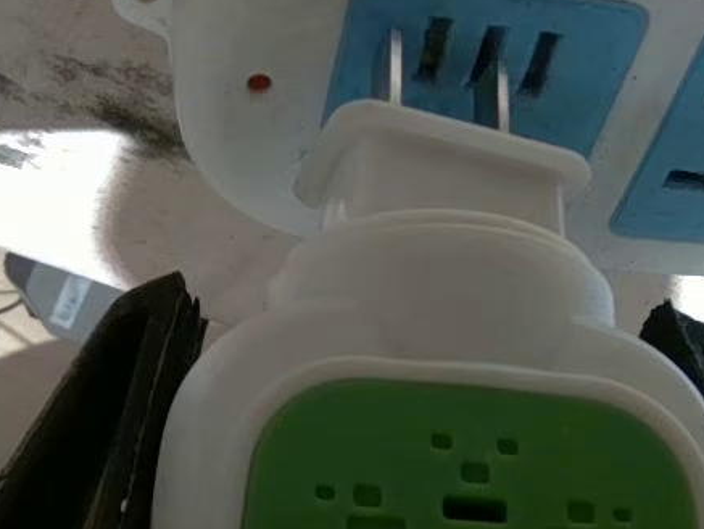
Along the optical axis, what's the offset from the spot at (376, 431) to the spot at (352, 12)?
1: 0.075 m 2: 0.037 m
2

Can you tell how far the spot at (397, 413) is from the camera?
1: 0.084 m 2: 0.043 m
1

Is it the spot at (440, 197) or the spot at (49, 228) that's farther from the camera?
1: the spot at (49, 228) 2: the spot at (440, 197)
1

